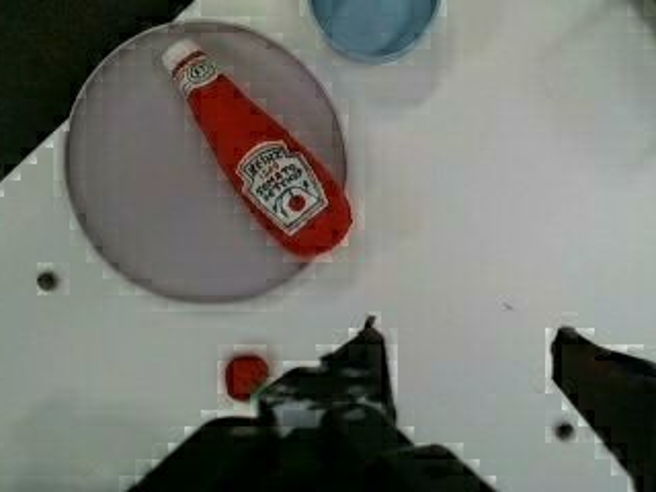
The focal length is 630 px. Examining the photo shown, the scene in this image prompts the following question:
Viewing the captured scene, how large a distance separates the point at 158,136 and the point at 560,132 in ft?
1.17

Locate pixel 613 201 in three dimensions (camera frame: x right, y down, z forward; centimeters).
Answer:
(26.3, -4.0, 57.5)

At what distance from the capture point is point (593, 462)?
563mm

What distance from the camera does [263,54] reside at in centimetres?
53.6

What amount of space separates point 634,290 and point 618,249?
40mm

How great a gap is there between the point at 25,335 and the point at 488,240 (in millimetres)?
420

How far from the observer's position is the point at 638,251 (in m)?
0.57

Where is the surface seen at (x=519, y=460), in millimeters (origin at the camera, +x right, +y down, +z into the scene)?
(171, 191, 564)

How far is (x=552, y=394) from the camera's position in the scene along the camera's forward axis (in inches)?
22.29

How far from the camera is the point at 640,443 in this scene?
0.455ft

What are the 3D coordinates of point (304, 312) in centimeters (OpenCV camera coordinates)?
(-2.1, 6.0, 56.9)

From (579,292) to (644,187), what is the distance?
0.372ft

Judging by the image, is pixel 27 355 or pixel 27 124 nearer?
pixel 27 355

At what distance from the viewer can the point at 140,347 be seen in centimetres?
56.8

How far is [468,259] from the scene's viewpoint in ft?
1.86

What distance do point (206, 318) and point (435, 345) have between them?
20.7 centimetres

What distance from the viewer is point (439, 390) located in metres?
0.57

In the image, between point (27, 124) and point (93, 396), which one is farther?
point (27, 124)

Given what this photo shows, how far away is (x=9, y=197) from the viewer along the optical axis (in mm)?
568

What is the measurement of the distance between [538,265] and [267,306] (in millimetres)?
249

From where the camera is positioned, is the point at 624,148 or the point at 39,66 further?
the point at 39,66
